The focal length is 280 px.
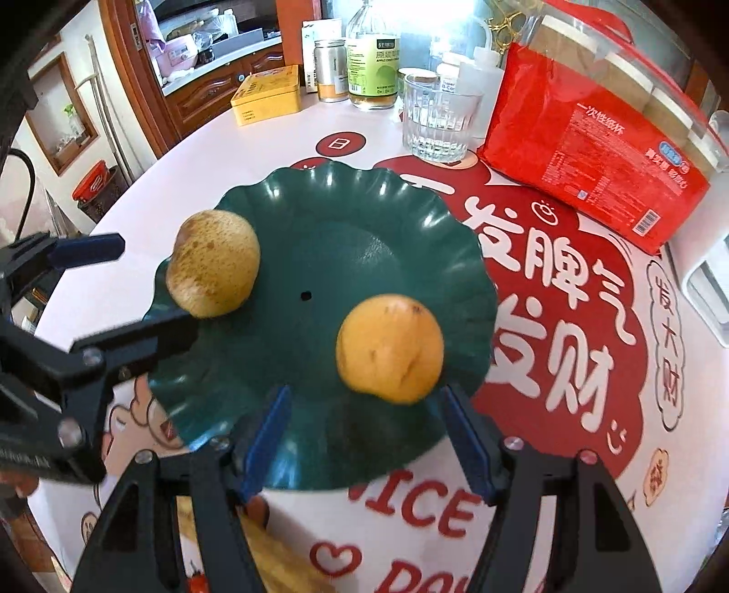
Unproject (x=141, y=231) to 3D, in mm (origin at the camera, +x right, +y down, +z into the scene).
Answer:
(-261, -96, 235)

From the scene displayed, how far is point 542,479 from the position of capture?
5.6cm

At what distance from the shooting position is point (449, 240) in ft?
0.60

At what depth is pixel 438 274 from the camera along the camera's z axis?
7.12 inches

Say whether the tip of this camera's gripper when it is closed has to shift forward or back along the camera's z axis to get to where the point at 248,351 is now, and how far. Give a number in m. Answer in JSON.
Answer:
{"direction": "forward", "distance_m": 0.037}

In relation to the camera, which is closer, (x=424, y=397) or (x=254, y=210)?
(x=424, y=397)

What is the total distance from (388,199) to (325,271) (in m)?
0.08

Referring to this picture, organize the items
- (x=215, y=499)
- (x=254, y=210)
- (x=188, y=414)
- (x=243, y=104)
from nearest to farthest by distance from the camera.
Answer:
(x=215, y=499) < (x=188, y=414) < (x=254, y=210) < (x=243, y=104)

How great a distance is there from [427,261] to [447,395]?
0.11 m

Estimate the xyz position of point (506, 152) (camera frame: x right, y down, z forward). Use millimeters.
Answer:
(147, -169, 228)

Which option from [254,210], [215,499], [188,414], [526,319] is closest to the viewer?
[215,499]

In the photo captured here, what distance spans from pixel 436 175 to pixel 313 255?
0.16 meters

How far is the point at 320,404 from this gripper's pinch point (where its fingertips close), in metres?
0.04

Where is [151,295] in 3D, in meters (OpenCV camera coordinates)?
(-0.192, -0.017, 0.196)

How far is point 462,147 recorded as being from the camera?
0.25m

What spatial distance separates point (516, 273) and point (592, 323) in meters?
0.08

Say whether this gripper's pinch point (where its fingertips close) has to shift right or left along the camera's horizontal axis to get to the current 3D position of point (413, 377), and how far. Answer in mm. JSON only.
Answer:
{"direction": "right", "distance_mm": 20}

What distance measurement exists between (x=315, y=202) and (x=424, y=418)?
181 mm

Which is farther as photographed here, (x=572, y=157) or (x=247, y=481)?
(x=572, y=157)

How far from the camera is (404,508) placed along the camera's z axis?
0.13 meters

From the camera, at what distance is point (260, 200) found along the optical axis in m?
0.21

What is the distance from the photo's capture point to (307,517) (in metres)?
0.13

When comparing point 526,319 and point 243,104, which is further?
point 243,104

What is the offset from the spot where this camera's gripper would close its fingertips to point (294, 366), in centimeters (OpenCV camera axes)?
(-4.4, -0.5, 3.3)

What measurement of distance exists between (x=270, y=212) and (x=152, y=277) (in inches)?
5.18

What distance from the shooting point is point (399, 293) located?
182 millimetres

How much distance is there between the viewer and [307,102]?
0.35m
